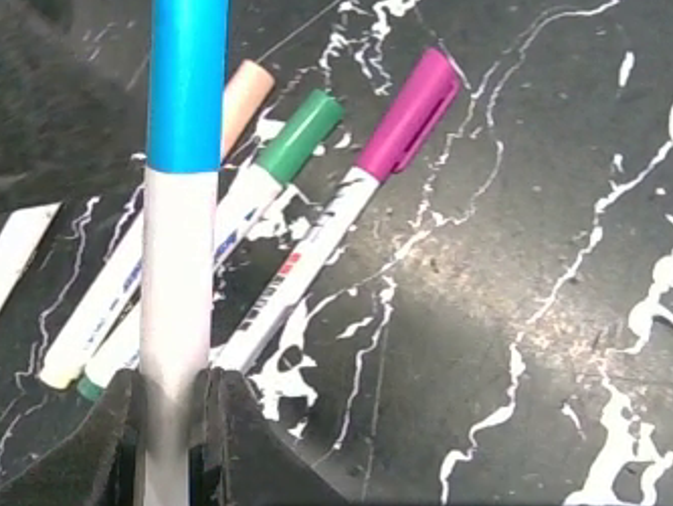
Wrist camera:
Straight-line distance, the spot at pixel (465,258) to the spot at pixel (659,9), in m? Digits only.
0.092
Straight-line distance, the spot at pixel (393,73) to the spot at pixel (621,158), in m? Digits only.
0.073
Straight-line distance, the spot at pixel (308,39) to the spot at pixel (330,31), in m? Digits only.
0.007
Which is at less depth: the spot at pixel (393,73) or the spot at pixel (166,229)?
spot at pixel (166,229)
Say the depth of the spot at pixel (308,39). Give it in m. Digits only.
0.261
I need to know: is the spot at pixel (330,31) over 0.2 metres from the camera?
yes
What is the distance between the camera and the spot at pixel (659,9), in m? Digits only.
0.254
